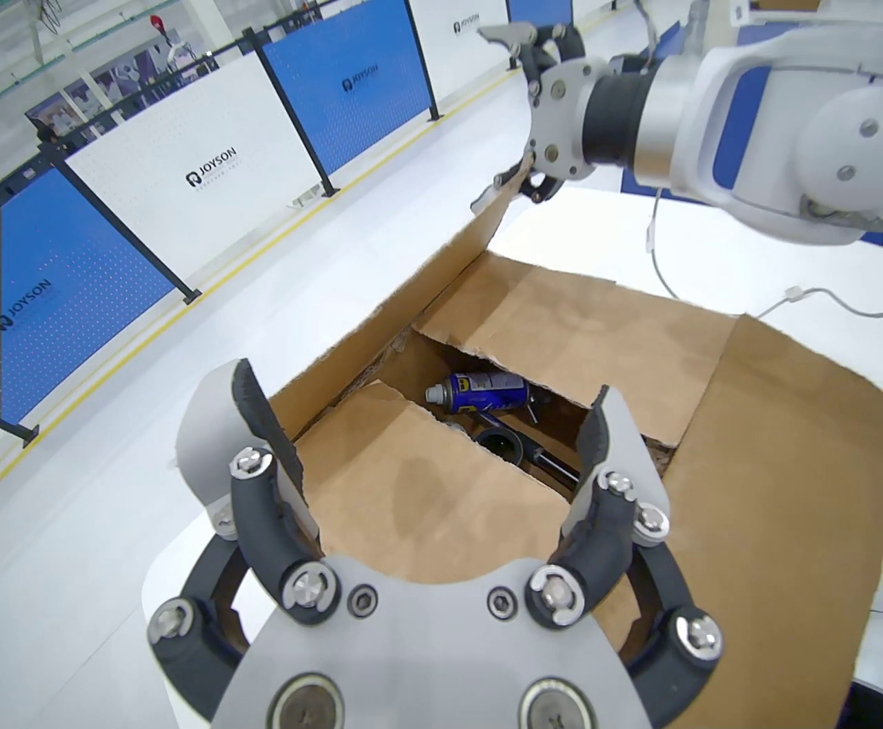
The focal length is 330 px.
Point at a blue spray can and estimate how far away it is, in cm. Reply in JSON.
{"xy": [483, 391], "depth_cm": 36.0}
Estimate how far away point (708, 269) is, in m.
0.458
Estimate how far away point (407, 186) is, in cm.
257.6
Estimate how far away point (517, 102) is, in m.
3.082
